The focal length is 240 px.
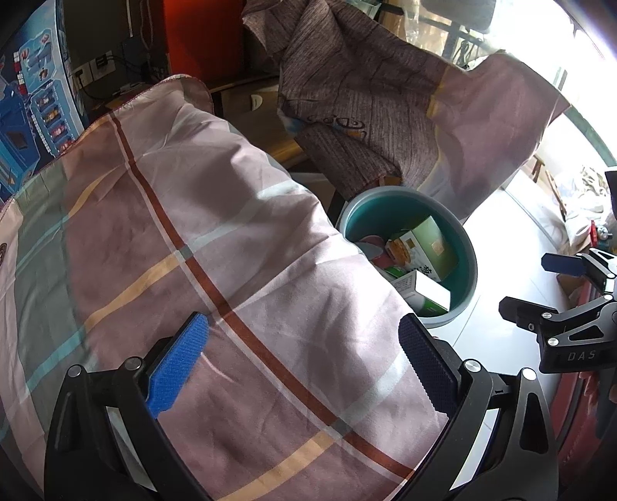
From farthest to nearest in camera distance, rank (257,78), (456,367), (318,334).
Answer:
(257,78) > (318,334) > (456,367)

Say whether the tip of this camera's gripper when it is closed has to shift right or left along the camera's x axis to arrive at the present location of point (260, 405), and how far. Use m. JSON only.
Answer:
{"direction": "left", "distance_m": 0.029}

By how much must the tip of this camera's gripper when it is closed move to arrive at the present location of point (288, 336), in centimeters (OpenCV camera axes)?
(-0.9, 2.9, 3.9)

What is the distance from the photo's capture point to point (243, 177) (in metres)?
0.237

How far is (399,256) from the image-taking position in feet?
1.292

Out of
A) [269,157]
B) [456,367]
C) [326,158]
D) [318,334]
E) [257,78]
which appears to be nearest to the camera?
[456,367]

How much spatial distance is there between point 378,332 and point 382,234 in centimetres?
31.2

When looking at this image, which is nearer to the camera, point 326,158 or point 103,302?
point 103,302

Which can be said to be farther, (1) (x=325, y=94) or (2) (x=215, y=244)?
(1) (x=325, y=94)

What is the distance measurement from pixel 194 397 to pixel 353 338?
0.431 feet

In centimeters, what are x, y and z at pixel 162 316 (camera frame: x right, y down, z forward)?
(-11.9, 5.6, 17.4)

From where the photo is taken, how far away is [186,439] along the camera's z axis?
0.404 feet

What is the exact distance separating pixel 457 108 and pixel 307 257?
57.5 cm

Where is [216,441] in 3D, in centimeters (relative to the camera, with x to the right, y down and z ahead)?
(-6.3, 14.3, 12.7)

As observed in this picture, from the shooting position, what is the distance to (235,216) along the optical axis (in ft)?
0.762

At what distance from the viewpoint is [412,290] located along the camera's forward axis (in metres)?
0.262

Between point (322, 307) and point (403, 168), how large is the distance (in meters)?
0.320

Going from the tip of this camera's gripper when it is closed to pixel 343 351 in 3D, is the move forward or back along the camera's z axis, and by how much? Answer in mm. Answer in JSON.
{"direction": "forward", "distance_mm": 31}

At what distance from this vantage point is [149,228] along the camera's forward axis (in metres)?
0.221

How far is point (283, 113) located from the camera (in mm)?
466

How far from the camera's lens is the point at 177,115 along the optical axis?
287 millimetres

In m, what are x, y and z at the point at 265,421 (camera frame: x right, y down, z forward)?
(-0.026, 0.125, 0.139)

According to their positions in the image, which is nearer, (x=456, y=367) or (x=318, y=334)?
(x=456, y=367)

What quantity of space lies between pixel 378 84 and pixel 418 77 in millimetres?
115

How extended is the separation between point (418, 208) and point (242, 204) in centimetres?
30.8

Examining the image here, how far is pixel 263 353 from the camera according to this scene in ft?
0.538

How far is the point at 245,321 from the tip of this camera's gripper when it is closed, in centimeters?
6.1
